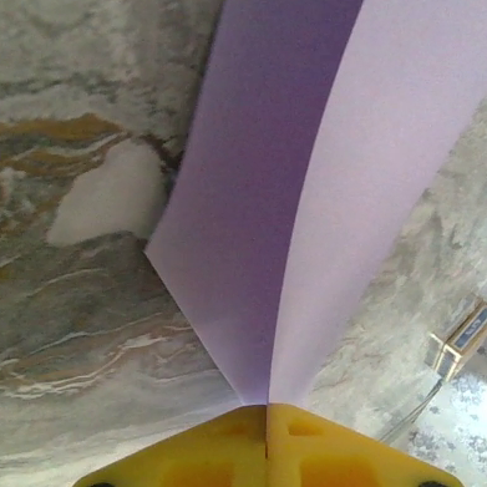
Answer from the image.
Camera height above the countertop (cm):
5.4
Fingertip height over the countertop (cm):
2.9
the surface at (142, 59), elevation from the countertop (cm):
0.0
